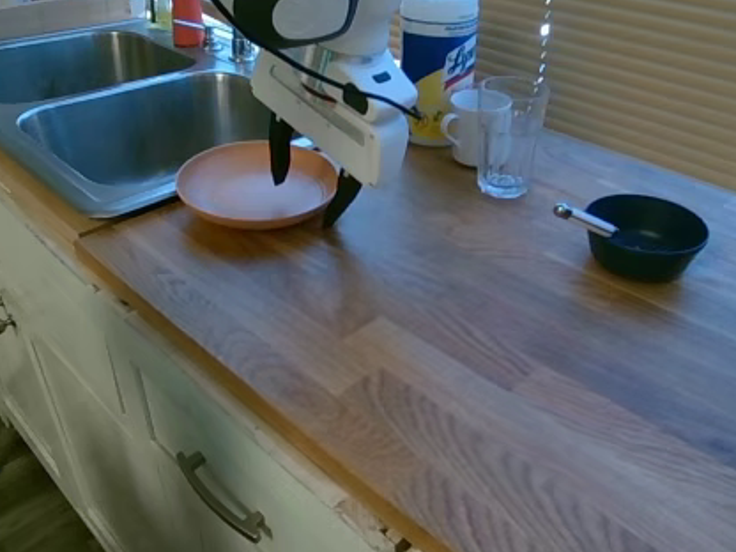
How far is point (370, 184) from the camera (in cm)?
69.3
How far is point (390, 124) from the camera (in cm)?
66.1
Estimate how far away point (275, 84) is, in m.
0.73
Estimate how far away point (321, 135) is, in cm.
71.6
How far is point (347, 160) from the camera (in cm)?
70.2
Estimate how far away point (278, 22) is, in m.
0.55
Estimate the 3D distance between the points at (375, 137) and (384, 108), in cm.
3.0
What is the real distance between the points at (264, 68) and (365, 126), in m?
0.15
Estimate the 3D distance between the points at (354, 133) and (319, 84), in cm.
6.0
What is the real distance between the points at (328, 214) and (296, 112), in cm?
11.7
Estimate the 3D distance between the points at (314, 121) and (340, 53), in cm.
9.9
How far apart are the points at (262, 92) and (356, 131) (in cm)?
13.7
